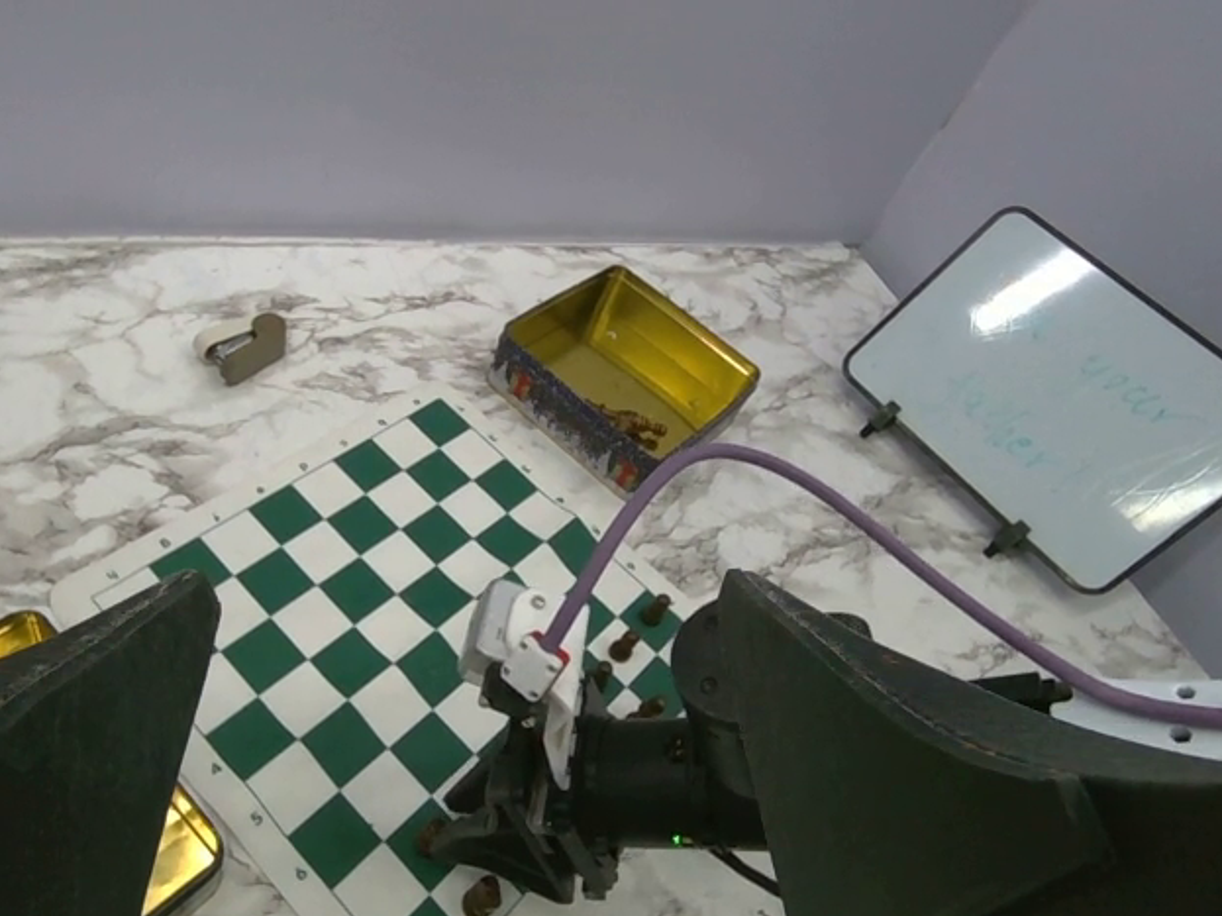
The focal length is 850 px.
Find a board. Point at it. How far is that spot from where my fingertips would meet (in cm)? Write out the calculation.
Where the fingertips would meet: at (464, 588), depth ≈ 14.9 cm
Board: at (1077, 407), depth ≈ 72.4 cm
Ahead = object depth − fingertip depth = 72.4 − 14.9 = 57.5 cm
Right of the fingertips ≈ 49.9 cm
Down from the fingertips ≈ -8.2 cm
Straight-line distance = √(ahead² + right² + down²) = √(57.5² + 49.9² + (-8.2)²) = 76.6 cm
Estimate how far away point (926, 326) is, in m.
0.787
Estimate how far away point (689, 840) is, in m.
0.361
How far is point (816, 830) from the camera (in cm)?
10.4
